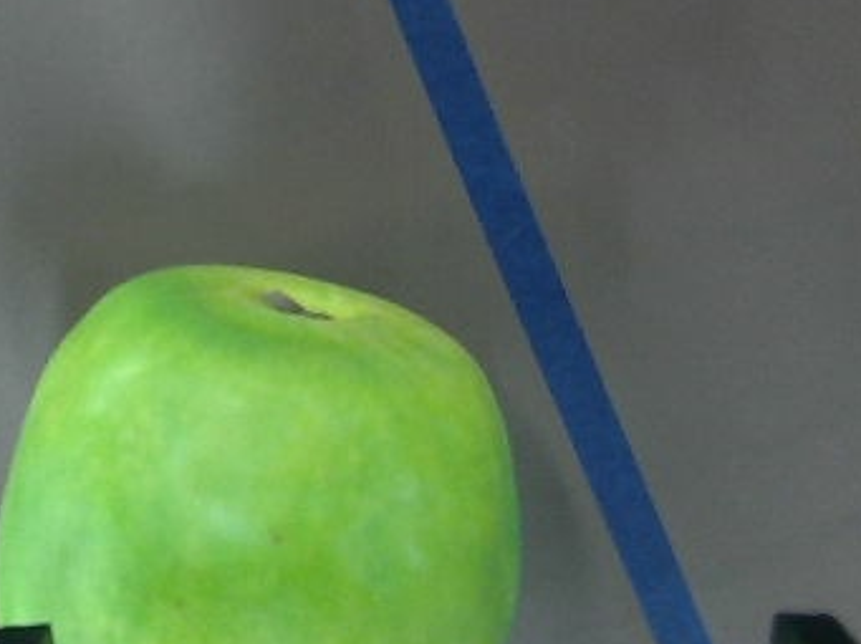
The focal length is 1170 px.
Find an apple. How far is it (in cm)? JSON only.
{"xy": [261, 531], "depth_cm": 15.6}
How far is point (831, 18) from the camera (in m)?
0.211
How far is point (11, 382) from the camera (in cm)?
22.1
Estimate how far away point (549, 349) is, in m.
0.221
